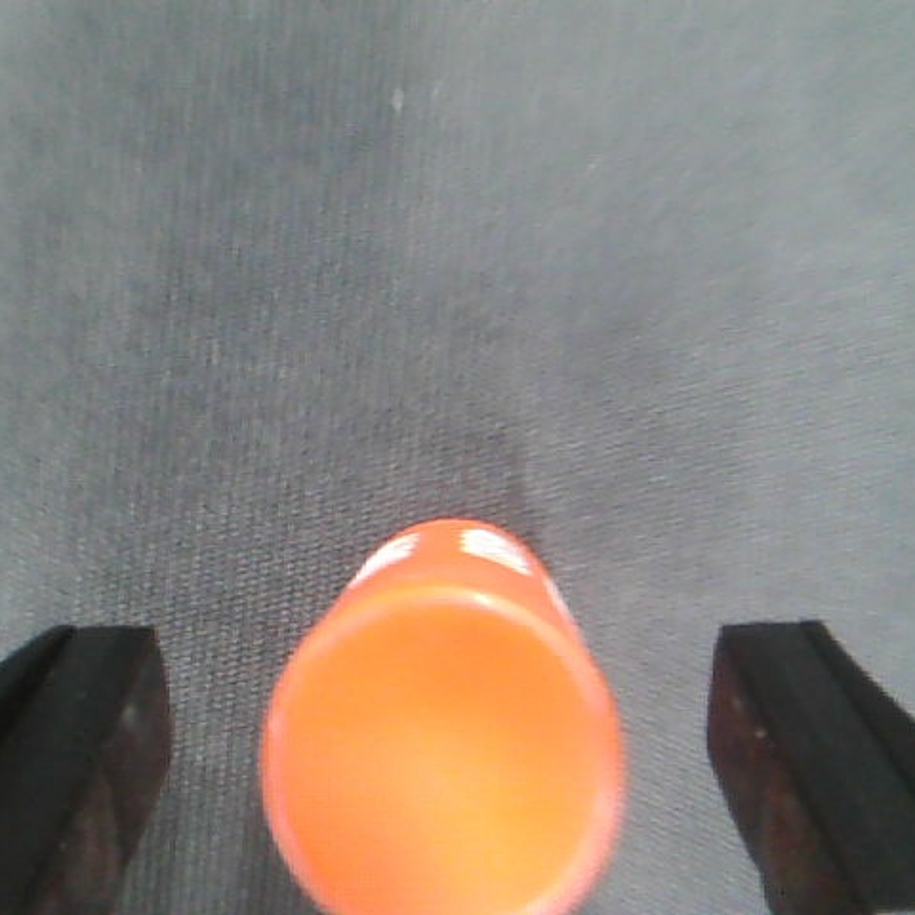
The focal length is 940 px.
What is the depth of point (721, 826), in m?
0.186
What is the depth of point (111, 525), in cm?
19.9
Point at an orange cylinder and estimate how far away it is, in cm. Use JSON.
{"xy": [443, 748], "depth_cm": 11.8}
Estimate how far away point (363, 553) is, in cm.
19.5
